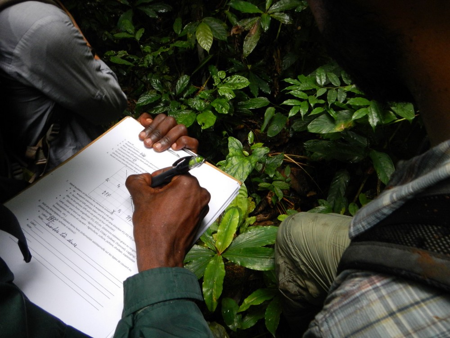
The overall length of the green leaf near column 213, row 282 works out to 11.7 cm.
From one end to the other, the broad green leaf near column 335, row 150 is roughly 17.1 cm.
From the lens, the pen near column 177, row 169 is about 61.6 cm away.
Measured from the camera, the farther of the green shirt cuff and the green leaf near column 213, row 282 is the green leaf.
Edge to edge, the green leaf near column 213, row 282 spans 4.2 cm.
